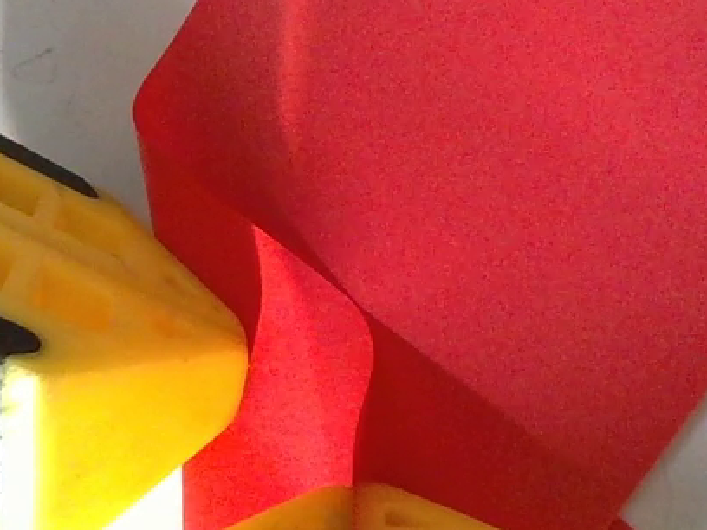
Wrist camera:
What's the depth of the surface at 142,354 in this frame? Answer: 8.4 cm
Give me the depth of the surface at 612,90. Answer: 8.2 cm
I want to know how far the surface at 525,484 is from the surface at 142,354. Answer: 5.0 cm
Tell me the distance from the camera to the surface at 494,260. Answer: 8.8 cm
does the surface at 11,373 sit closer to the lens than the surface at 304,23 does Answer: yes
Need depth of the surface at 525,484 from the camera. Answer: 8.4 cm
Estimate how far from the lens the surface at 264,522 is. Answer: 7.8 cm
